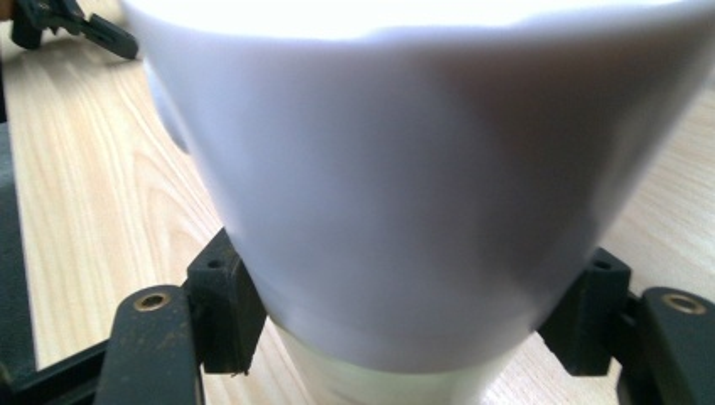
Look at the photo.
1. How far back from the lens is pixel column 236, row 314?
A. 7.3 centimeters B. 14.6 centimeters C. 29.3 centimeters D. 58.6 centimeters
A. 7.3 centimeters
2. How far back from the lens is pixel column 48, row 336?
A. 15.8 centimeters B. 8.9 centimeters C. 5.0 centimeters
A. 15.8 centimeters
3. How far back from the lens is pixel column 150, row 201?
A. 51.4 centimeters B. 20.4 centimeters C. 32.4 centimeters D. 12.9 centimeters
B. 20.4 centimeters
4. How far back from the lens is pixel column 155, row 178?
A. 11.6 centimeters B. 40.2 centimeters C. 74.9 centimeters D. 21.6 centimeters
D. 21.6 centimeters
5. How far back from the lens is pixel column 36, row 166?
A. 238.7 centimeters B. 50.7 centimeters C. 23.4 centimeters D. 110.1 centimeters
C. 23.4 centimeters
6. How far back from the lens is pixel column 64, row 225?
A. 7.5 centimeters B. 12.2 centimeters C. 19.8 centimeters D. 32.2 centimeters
C. 19.8 centimeters
